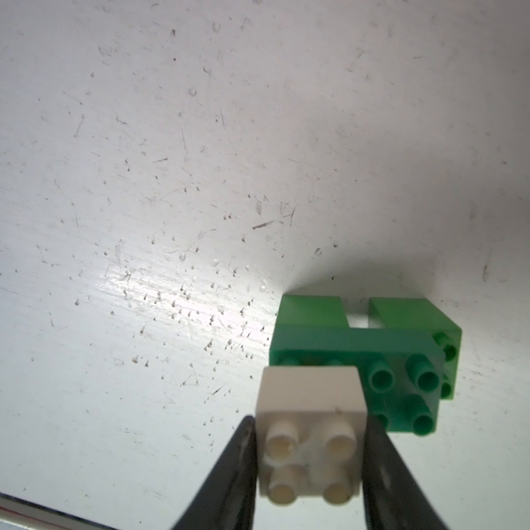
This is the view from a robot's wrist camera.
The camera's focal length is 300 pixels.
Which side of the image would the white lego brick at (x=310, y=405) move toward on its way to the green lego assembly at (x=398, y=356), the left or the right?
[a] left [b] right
[b] right

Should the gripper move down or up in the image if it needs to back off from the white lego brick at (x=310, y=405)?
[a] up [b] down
[b] down

